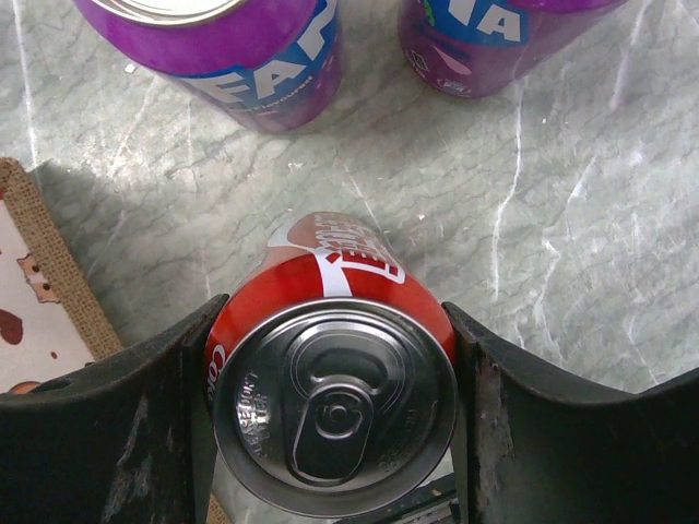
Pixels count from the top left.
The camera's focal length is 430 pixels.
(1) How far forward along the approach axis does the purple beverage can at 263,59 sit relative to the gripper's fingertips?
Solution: Roughly 2 centimetres.
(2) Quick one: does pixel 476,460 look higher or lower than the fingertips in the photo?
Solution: In the photo, pixel 476,460 appears lower than the fingertips.
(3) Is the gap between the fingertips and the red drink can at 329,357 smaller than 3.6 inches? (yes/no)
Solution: yes
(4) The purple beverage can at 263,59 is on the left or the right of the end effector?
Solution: Going by the photo, left.
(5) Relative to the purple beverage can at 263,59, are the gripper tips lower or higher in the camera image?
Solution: In the camera image, the gripper tips appear lower than the purple beverage can at 263,59.
